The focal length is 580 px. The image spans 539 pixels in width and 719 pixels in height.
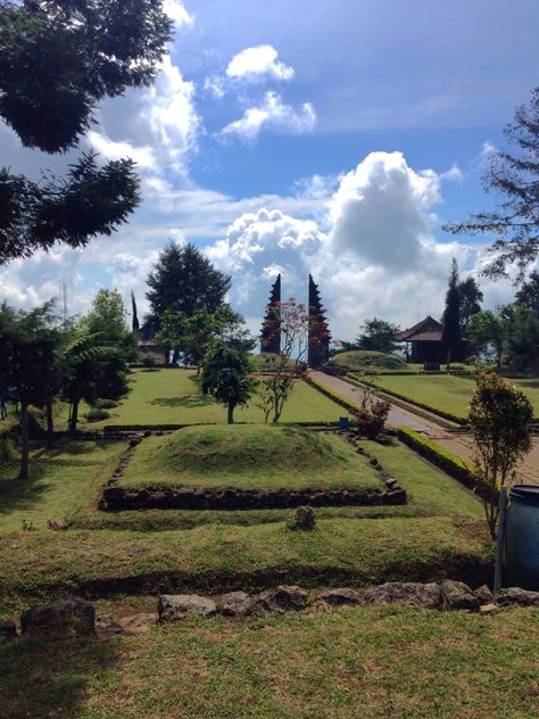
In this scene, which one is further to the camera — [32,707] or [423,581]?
[423,581]

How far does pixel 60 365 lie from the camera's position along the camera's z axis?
53.2 ft

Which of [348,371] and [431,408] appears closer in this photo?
[431,408]

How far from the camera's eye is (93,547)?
364 inches

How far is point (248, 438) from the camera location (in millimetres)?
14945

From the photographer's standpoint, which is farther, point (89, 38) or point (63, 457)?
point (63, 457)

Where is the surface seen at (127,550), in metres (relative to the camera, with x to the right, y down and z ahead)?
(-2.26, 3.04, 9.19)

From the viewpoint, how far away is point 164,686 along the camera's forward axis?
5254 millimetres

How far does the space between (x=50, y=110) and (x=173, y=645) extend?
8441 mm

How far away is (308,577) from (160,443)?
30.1ft

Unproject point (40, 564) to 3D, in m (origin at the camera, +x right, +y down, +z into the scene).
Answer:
(-3.41, 3.05, 8.56)

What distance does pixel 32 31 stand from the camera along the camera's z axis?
9.17 m

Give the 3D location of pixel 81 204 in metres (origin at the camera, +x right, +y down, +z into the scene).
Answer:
(-3.21, -2.65, 9.83)

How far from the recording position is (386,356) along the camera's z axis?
5372 cm

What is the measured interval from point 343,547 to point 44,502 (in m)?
7.57

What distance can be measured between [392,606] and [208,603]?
7.50ft

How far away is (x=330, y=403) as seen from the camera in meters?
31.5

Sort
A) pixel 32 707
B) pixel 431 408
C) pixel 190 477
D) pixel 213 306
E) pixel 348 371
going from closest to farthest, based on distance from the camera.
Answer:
pixel 32 707 < pixel 190 477 < pixel 431 408 < pixel 348 371 < pixel 213 306

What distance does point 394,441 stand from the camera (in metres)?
20.5

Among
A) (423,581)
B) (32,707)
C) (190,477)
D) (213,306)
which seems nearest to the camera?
(32,707)

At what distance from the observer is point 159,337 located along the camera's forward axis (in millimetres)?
38188

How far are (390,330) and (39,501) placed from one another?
5825 cm

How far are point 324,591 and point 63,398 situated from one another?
53.4 ft
